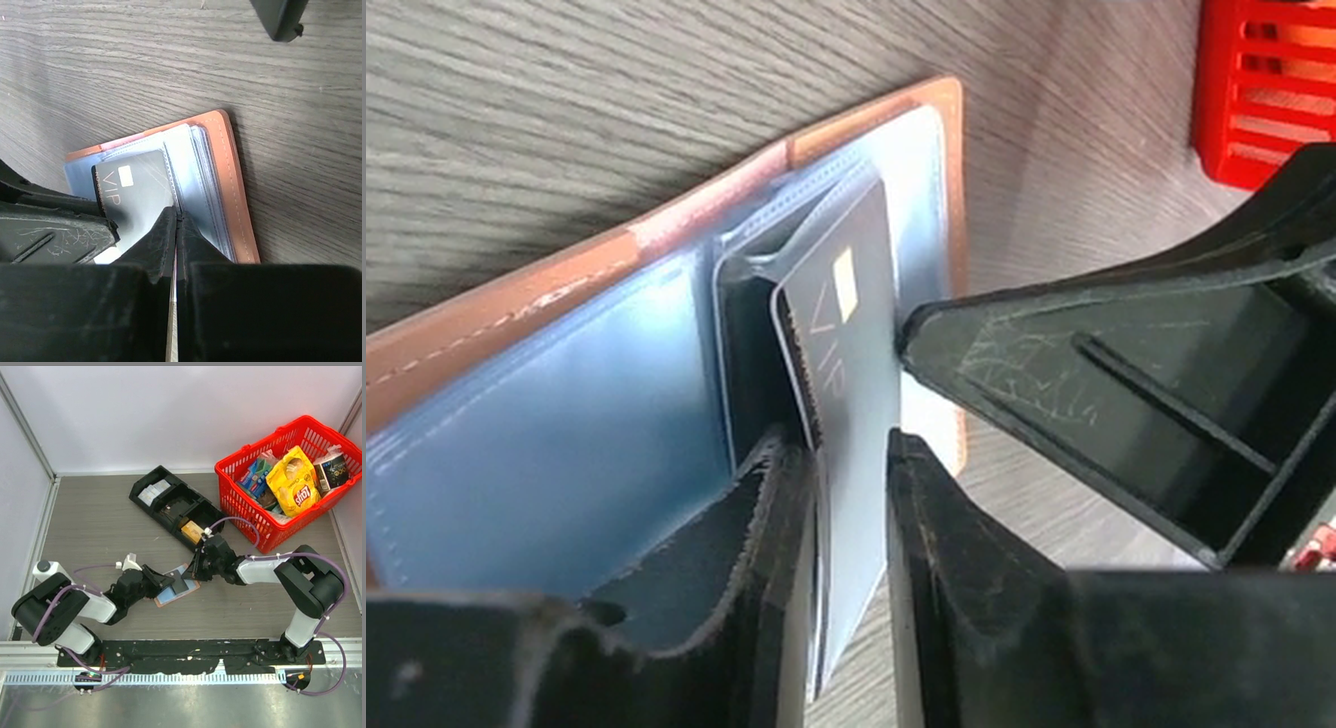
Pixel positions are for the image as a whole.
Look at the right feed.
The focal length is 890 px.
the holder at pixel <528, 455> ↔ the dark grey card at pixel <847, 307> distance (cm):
6.1
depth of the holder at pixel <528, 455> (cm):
10.9
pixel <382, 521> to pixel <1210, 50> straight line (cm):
39.2
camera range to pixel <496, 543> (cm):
10.7
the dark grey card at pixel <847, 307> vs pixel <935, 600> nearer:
pixel <935, 600>
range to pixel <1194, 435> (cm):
18.7
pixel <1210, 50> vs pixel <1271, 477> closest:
pixel <1271, 477>
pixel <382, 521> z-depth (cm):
9.5
